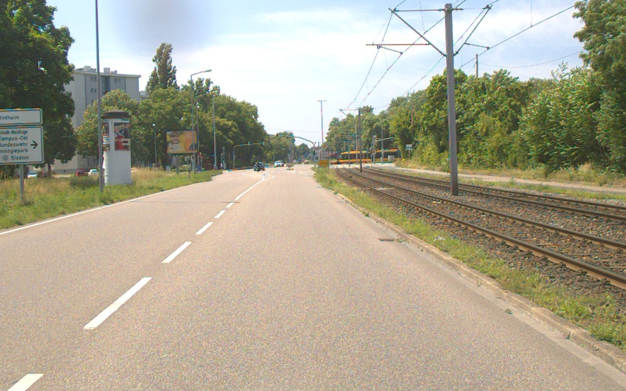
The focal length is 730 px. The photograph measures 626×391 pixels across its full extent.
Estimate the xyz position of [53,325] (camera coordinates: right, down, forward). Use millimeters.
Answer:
(-2443, 1164, 6845)

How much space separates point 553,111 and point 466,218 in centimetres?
2930

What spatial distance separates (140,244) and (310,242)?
322 cm

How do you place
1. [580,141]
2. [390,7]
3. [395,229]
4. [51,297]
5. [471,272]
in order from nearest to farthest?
[51,297] < [471,272] < [395,229] < [390,7] < [580,141]

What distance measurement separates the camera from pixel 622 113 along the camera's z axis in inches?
1411

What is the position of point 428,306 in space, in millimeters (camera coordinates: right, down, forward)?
(1251, 1149, 7979)

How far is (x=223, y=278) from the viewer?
9612mm

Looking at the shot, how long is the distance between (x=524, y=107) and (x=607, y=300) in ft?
164

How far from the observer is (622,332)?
628 centimetres

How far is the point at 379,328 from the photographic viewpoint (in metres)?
6.82

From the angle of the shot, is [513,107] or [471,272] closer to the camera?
[471,272]

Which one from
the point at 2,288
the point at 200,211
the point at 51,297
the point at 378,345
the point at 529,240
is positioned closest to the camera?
the point at 378,345

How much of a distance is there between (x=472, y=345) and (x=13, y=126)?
21563 mm

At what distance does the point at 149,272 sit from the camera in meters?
10.1

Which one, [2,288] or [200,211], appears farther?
[200,211]

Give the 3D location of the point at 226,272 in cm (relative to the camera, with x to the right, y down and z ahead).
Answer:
(-120, 103, 1015)

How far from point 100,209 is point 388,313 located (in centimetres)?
1712

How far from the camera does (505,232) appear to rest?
607 inches

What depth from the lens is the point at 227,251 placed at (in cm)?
1258

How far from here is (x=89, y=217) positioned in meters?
19.9

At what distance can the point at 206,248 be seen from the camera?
12916 mm

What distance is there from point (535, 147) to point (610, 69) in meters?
14.8

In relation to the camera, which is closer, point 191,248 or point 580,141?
point 191,248
